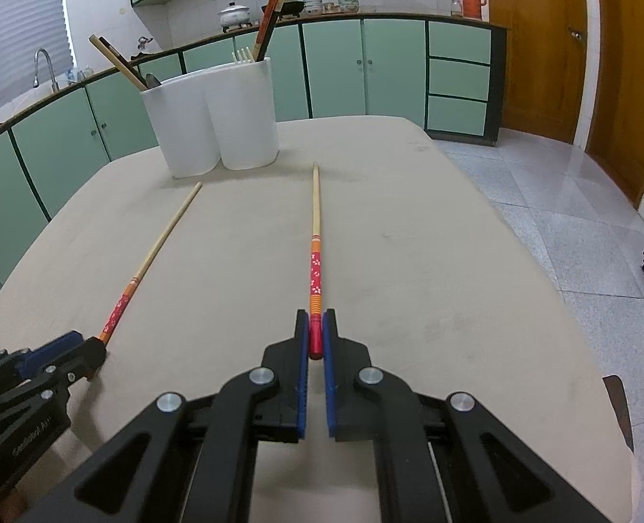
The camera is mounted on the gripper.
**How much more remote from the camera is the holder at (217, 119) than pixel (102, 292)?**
Approx. 9.0 cm.

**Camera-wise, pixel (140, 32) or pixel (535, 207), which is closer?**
Pixel (535, 207).

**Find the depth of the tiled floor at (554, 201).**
Approx. 109.3 cm.

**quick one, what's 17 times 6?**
17 times 6 is 102.

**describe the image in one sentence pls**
A gripper's black jaws reach over a pale tabletop with two patterned chopsticks and two white containers of utensils, in a kitchen with green cabinets.

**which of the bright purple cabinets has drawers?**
The cabinets are pale green, not purple, and the drawers are at the right end of the row.

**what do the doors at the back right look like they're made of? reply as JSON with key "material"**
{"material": "wood"}

